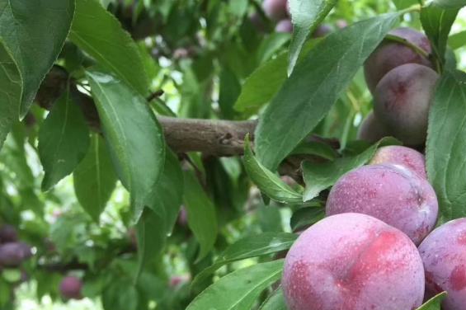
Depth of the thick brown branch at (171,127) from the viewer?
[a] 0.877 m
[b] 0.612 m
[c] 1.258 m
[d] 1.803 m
b
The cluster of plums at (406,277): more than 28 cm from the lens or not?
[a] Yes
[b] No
a
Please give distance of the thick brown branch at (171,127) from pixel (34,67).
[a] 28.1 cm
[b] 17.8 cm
b
